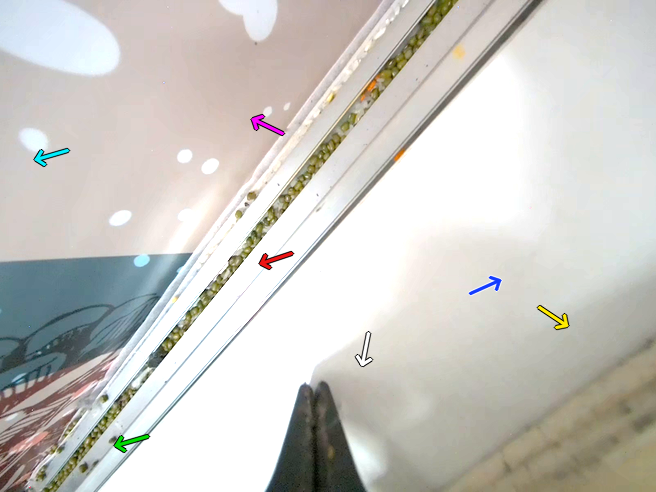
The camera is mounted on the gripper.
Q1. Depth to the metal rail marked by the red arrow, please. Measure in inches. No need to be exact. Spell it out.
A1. six inches

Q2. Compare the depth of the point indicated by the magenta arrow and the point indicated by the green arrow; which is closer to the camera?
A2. the point indicated by the magenta arrow

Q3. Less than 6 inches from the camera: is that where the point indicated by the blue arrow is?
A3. yes

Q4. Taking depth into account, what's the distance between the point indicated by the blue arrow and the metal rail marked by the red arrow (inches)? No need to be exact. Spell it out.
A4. four inches

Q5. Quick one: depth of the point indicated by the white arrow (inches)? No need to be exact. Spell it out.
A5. four inches

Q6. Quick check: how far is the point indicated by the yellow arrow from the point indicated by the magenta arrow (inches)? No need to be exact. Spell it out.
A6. five inches

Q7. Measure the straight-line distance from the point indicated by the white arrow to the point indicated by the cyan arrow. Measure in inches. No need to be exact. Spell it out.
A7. four inches

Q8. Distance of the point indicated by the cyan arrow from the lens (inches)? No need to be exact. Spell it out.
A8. three inches

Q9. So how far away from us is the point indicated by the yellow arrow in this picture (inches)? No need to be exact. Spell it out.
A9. three inches

